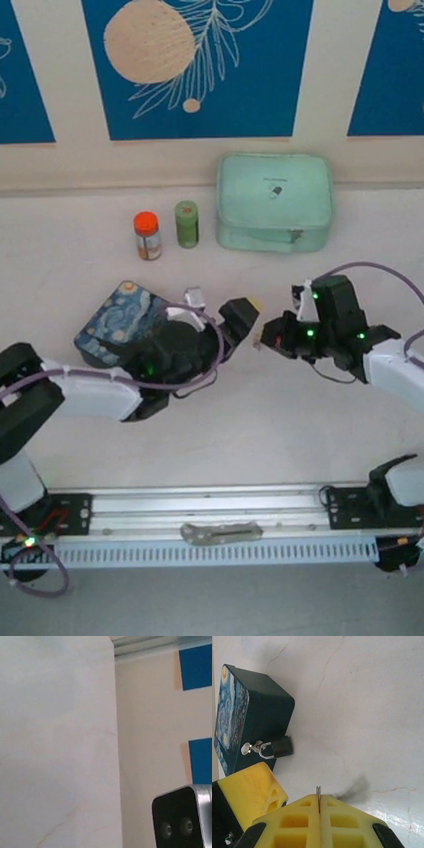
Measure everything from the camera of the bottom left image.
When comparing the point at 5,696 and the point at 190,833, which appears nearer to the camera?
the point at 190,833

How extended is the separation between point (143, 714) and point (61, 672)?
291 millimetres

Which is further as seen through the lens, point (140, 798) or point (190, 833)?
point (140, 798)

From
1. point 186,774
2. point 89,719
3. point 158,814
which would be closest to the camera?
point 158,814

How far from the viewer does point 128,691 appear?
0.73m

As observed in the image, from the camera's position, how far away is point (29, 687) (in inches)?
14.19

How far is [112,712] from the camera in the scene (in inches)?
24.83

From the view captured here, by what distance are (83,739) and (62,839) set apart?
0.517 feet

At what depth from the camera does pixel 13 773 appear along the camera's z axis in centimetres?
31.0

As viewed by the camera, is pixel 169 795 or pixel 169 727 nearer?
pixel 169 795

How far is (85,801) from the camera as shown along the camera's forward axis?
450mm

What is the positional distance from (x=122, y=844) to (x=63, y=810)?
275mm

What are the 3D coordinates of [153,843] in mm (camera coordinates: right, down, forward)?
(89, 191, 607)

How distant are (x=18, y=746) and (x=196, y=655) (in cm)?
50.2

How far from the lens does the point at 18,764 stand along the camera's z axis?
31.9 centimetres

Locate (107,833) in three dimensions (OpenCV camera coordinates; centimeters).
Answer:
(0.3, 14.2, 50.7)

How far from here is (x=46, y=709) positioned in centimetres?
39.1

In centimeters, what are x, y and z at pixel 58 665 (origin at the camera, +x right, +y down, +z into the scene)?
(-5.9, -9.6, 44.0)

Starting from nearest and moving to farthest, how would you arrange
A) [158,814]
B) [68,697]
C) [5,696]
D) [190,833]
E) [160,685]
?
[190,833]
[158,814]
[5,696]
[68,697]
[160,685]

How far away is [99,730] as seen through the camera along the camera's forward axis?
54.9cm

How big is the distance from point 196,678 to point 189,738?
13.1 cm

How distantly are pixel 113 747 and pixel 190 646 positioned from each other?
290 millimetres

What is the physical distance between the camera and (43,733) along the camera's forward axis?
37.2cm
